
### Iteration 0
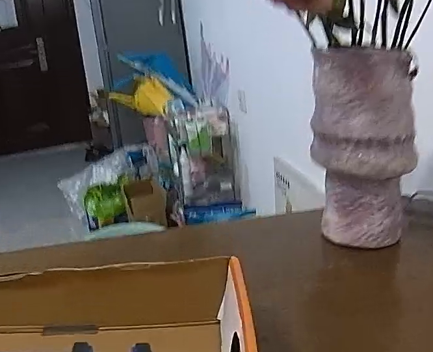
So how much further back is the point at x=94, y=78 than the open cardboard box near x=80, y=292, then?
417 centimeters

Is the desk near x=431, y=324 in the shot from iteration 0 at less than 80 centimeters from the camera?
Yes

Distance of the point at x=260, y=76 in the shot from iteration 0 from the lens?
167 centimeters


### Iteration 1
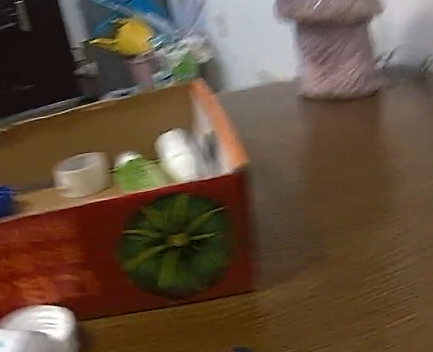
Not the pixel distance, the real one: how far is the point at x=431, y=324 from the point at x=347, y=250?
8 centimeters

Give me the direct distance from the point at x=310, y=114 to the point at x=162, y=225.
34 centimeters

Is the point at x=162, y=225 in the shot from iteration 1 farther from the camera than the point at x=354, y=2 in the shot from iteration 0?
No


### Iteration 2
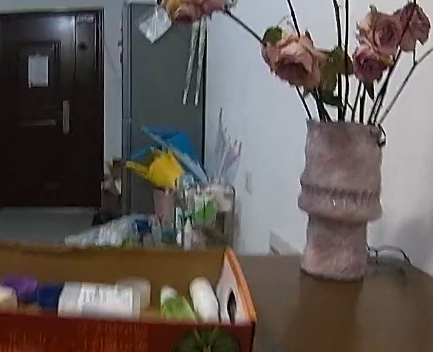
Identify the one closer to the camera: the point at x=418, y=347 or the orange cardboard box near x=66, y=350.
The orange cardboard box near x=66, y=350

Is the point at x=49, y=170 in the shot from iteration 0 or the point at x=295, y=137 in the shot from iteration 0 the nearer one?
The point at x=295, y=137 in the shot from iteration 0

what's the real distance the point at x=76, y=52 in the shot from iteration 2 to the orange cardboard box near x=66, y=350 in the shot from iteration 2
477 centimeters

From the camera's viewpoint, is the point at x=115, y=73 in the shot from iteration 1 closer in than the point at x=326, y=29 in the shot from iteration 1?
No

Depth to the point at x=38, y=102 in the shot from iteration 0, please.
454 centimeters

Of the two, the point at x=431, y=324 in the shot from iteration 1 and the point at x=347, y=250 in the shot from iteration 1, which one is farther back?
The point at x=347, y=250 in the shot from iteration 1

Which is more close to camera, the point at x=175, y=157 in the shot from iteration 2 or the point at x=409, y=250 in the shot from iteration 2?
The point at x=409, y=250 in the shot from iteration 2

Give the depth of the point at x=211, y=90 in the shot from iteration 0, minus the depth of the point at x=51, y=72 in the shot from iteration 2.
-223 centimeters

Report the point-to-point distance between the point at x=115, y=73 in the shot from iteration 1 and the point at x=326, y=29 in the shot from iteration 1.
268 centimeters

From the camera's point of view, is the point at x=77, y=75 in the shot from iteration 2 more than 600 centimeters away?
No

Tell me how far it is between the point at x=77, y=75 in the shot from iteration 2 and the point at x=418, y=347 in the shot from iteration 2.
473 centimeters

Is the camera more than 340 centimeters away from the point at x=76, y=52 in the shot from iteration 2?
Yes

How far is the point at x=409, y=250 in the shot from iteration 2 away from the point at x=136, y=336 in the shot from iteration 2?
67 centimeters

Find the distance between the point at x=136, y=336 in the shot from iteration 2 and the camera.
37 centimeters

